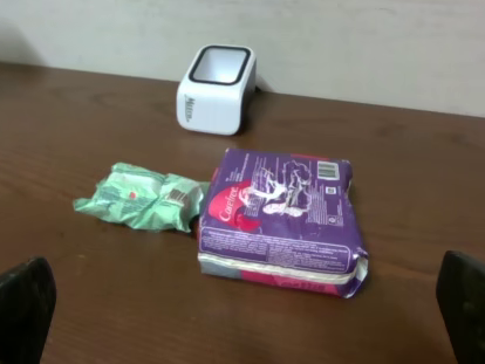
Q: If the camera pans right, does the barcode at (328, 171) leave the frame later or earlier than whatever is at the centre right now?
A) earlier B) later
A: B)
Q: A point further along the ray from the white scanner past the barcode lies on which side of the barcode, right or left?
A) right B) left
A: A)
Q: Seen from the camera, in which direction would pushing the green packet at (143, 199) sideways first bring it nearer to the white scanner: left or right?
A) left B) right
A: B)
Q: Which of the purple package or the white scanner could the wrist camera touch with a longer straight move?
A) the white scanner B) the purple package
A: A)
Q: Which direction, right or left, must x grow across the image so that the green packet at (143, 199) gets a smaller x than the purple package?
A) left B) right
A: B)
